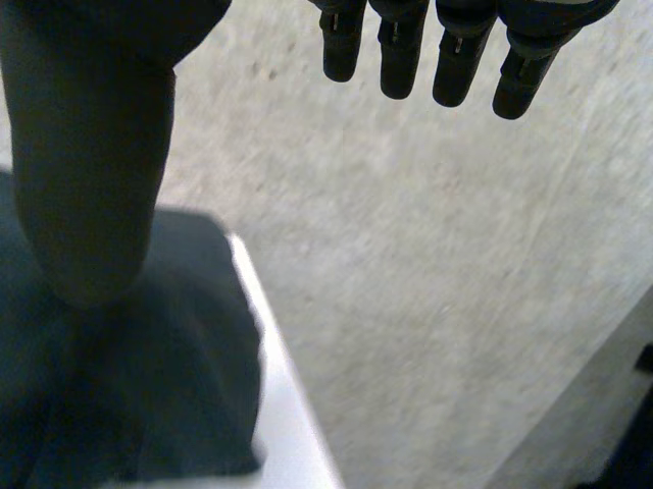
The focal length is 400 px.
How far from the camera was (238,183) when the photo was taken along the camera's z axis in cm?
53.3

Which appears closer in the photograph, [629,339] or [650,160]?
[650,160]

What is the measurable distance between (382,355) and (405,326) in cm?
6.8

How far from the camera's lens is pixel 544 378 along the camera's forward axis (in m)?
0.915

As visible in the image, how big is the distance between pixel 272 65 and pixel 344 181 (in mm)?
182

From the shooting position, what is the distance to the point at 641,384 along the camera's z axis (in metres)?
1.064

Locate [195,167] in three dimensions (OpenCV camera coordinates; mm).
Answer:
(-162, -93, 509)

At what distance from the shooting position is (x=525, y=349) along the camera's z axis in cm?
85.3

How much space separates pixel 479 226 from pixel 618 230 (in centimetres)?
35.1

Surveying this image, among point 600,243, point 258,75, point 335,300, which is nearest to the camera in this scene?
point 258,75

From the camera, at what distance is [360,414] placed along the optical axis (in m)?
0.770

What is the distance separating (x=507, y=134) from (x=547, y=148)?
91mm

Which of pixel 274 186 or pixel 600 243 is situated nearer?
pixel 274 186

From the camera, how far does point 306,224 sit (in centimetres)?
58.6

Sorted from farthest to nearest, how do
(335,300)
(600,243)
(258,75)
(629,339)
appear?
(629,339) > (600,243) > (335,300) > (258,75)

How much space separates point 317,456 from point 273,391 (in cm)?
5.0

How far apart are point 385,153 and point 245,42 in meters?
0.239

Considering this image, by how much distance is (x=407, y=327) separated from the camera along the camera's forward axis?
28.43 inches

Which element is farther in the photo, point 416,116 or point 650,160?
point 650,160

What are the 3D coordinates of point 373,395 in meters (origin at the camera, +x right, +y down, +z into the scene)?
(0.097, 0.294, 0.762)

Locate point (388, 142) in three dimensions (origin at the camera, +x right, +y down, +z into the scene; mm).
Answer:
(94, -143, 579)

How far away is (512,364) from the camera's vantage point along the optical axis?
858mm

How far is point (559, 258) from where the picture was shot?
0.779 meters
